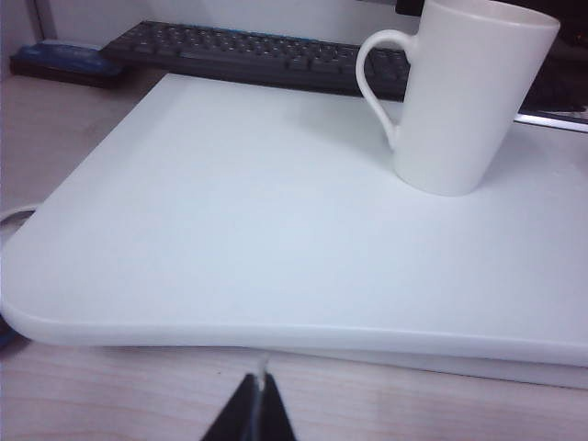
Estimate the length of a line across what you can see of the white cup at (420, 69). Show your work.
True size ~ 11.2 cm
Endpoints: (365, 41), (513, 117)
Apparent size = sqrt((513 - 365)**2 + (117 - 41)**2) = 166 px
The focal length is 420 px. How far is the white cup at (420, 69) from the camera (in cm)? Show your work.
Depth = focal length * true size / apparent size = 420 * 11.2 / 166 = 28.3 cm
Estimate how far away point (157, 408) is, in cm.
21.7
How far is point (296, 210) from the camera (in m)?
0.280
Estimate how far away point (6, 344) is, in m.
0.232
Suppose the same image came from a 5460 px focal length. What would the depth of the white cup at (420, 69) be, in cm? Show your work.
Depth = focal length * true size / apparent size = 5460 * 11.2 / 166 = 368.4 cm
